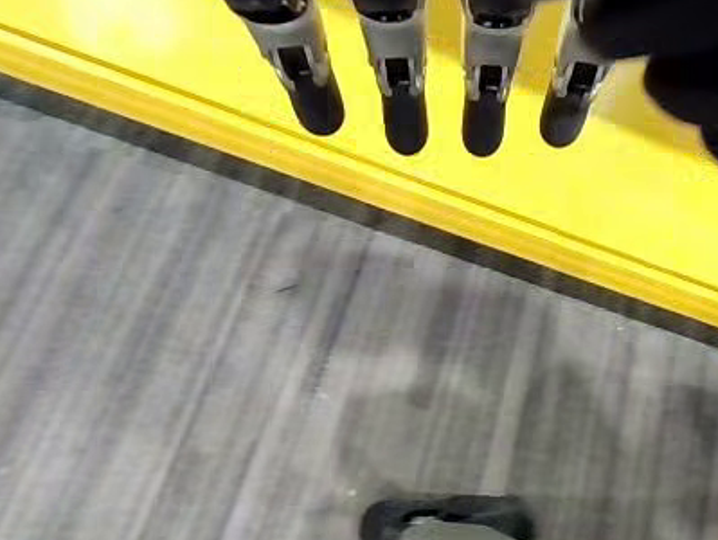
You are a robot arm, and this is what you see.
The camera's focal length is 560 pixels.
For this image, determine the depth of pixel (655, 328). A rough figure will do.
25 in

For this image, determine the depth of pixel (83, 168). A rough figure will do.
26 in

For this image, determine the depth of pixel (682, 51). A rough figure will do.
2 in

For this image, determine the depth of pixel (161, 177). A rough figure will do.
26 in

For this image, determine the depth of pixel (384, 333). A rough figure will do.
25 in

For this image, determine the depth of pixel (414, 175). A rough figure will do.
18 in

